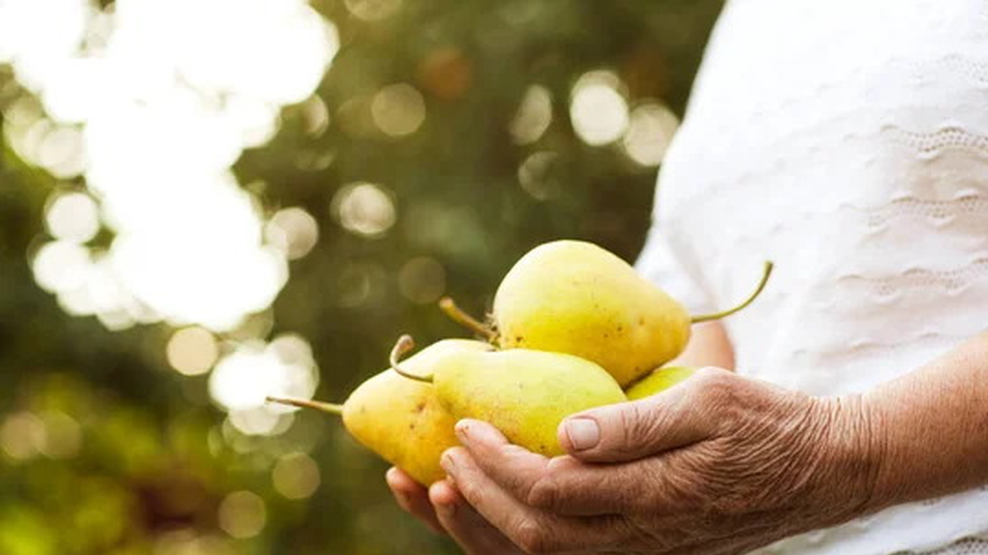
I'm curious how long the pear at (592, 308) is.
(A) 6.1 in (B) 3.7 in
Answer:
B
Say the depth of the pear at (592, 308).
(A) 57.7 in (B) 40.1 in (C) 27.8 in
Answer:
C
